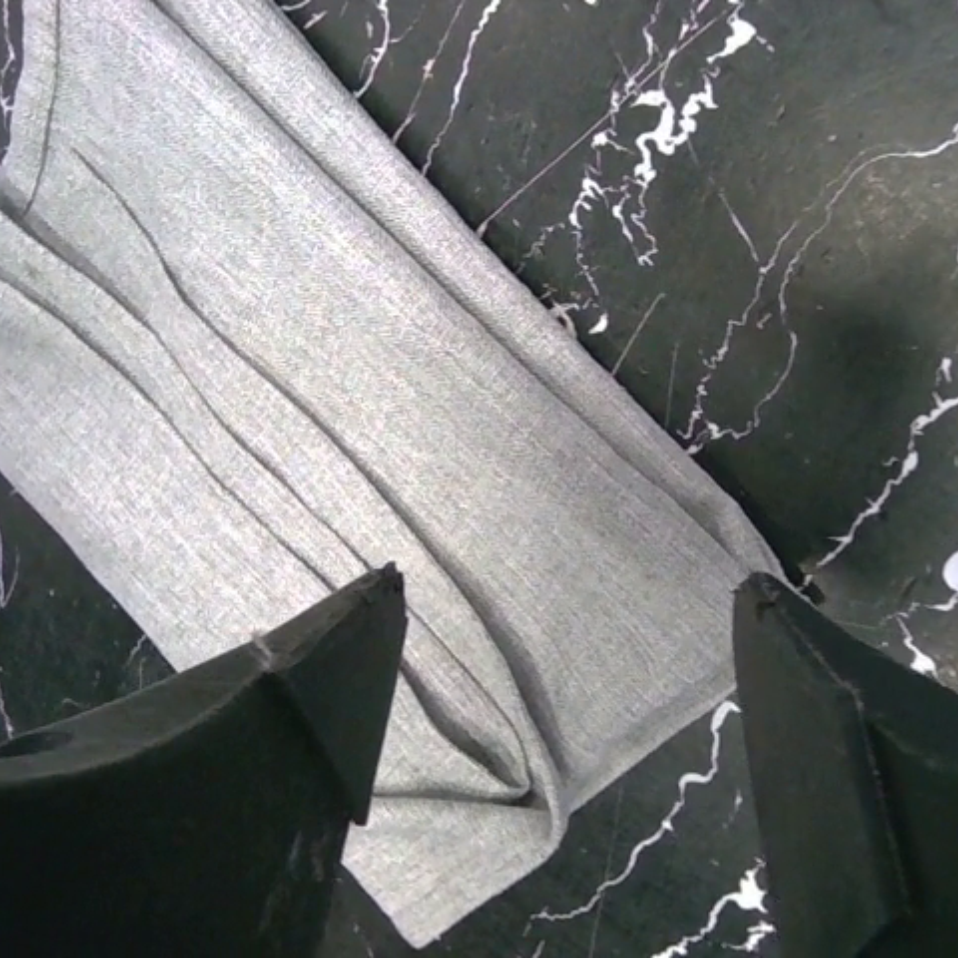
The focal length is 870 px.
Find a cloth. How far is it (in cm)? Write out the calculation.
Location: (202, 314)
Opposite edges: (16, 109), (618, 774)
Apparent size = √((618 - 16)² + (774 - 109)²) = 897 px
True size ≈ 25.3 cm
Distance = focal length · true size / apparent size = 870 · 25.3 / 897 = 24.5 cm
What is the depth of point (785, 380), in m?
0.203
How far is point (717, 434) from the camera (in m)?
0.211
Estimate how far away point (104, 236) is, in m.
0.250
